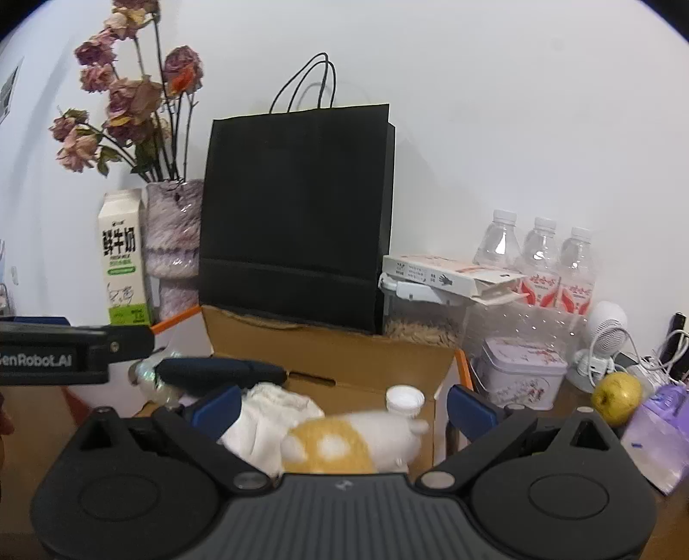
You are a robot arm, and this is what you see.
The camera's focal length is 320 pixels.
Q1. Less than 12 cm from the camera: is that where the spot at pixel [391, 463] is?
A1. No

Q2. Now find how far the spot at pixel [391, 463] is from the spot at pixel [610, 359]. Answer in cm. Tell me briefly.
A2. Estimated: 40.6 cm.

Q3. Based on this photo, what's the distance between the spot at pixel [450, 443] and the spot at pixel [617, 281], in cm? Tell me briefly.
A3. ~40.6 cm

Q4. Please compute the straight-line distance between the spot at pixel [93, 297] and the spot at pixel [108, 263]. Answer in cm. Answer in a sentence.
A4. It's about 42.4 cm.

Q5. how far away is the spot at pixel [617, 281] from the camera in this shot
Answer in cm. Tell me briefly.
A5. Roughly 37.2 cm from the viewpoint.

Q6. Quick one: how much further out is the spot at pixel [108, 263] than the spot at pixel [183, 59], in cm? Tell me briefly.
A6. Around 13.7 cm, I think.

